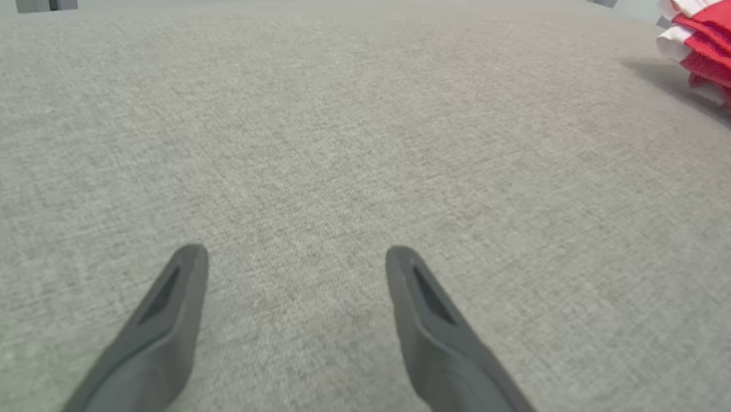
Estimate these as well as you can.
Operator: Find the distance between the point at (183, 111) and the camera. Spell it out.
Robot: Seventeen centimetres
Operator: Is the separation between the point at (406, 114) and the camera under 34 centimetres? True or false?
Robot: True
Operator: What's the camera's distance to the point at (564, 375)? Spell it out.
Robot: Twelve centimetres
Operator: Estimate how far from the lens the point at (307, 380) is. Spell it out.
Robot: Ten centimetres
